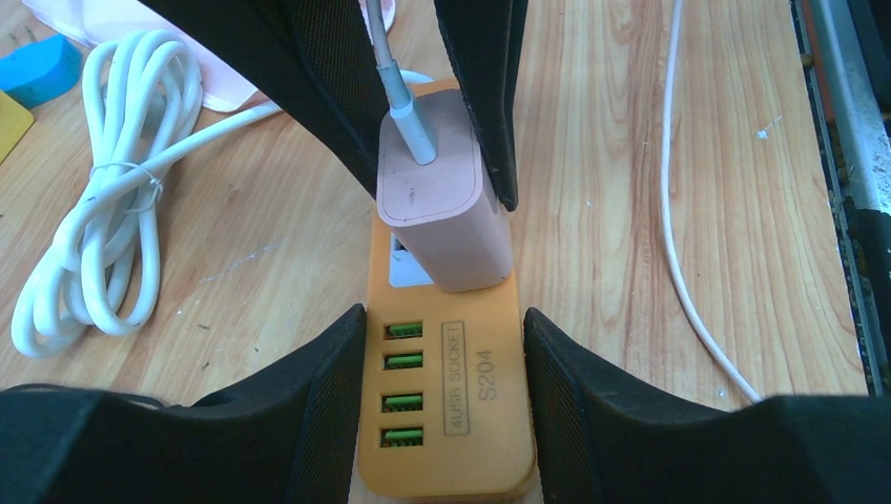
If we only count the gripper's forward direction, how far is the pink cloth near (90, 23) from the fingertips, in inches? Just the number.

10.3

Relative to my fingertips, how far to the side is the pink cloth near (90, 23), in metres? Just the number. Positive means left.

0.274

